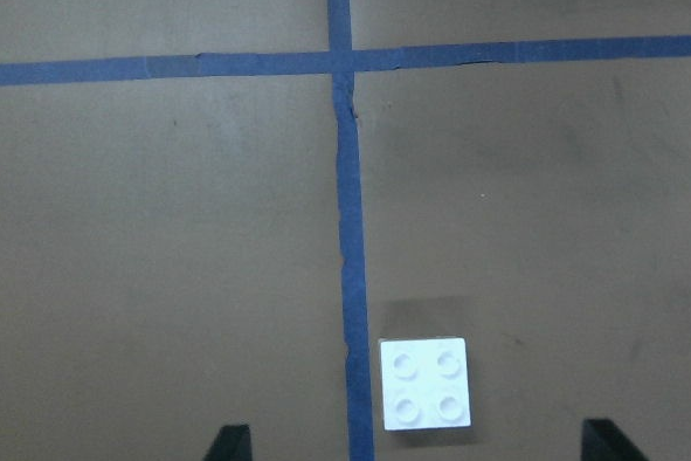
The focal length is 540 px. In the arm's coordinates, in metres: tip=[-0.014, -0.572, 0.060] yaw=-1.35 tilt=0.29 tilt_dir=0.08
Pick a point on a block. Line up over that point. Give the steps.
Block: pixel (423, 371)
Going straight down, the gripper lands at: (401, 416)
Offset right in the picture ≈ 0.010 m
Offset up in the picture ≈ 0.016 m
Picture right, in the arm's axes = (cos(yaw), sin(yaw)) = (cos(-1.35), sin(-1.35)) = (0.219, -0.976)
Picture up, in the arm's axes = (-sin(yaw), cos(yaw)) = (0.976, 0.219)
Move = offset right × picture right + offset up × picture up = 0.010 × (0.219, -0.976) + 0.016 × (0.976, 0.219) = (0.018, -0.006) m
New position = tip + move = (-0.014, -0.572) + (0.018, -0.006) = (0.004, -0.578) m
Distance to move = √(0.018² + (-0.006)²) = 0.019 m
Lined up already (within 0.02 m)? 0.019 < 0.02, so yes
